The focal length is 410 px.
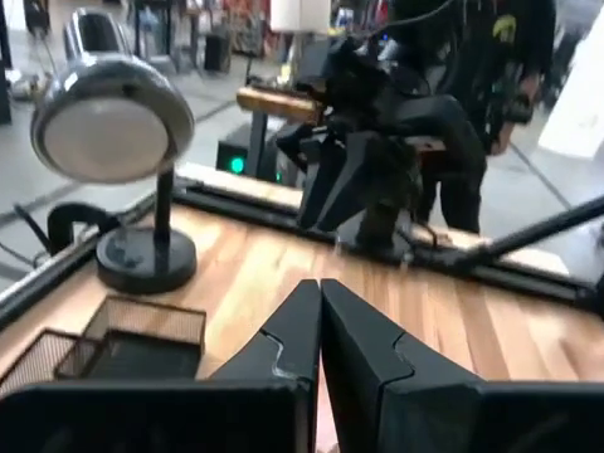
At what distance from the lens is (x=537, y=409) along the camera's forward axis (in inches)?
1.40

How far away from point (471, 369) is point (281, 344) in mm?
481

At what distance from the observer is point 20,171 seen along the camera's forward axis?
2593 millimetres

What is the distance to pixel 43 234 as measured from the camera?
1.807 ft

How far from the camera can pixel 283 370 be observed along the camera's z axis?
0.198 feet

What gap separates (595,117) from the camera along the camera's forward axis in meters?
4.09

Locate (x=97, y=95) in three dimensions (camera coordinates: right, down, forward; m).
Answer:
(-0.154, -0.099, 0.302)

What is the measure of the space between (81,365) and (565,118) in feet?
16.11

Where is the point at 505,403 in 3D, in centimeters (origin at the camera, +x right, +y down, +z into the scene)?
(1.7, 1.5, 3.5)

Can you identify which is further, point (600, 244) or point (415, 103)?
point (600, 244)

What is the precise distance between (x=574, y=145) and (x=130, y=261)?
4.85 metres

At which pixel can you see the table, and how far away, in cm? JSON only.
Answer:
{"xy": [413, 308], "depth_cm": 56.3}

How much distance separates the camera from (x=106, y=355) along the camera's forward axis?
39.8 centimetres

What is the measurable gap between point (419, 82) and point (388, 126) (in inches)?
1.68

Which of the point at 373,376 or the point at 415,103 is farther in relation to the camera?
the point at 415,103

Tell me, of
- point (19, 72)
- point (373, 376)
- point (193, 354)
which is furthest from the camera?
point (19, 72)

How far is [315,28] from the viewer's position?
68.30 inches

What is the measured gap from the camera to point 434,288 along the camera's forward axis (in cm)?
61.4
